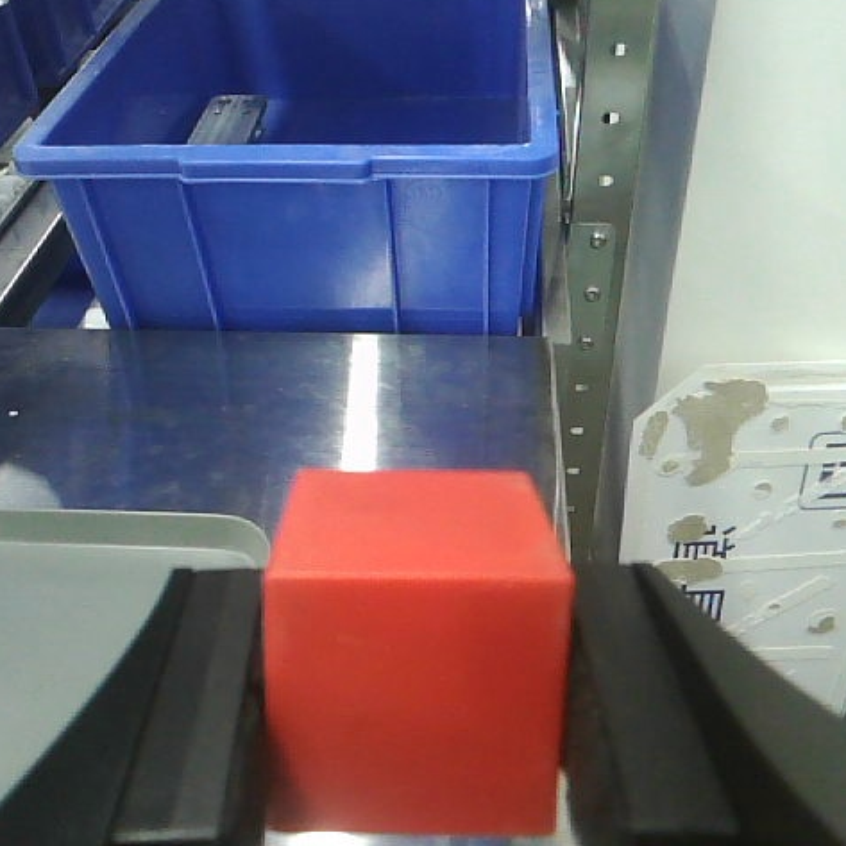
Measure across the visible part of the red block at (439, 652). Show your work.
Actual span ≈ 3.3 cm
Edges: (265, 652), (566, 652)
Span in pixels = 566 - 265 = 301 px
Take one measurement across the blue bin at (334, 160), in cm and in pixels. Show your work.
Actual span ≈ 34.0 cm
Edges: (18, 160), (557, 160)
Span in pixels = 557 - 18 = 539 px
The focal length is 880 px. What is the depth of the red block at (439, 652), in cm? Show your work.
Depth = focal length · actual span / span in pixels = 880 · 3.3 / 301 = 9.6 cm
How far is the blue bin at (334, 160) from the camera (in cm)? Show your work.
Depth = focal length · actual span / span in pixels = 880 · 34.0 / 539 = 55.5 cm
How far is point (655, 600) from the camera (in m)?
0.101
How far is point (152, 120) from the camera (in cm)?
76.1
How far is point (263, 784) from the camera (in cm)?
9.6
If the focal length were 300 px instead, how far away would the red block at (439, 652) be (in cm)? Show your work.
Depth = focal length · actual span / span in pixels = 300 · 3.3 / 301 = 3.3 cm
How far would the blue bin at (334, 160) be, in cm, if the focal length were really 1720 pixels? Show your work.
Depth = focal length · actual span / span in pixels = 1720 · 34.0 / 539 = 108.5 cm
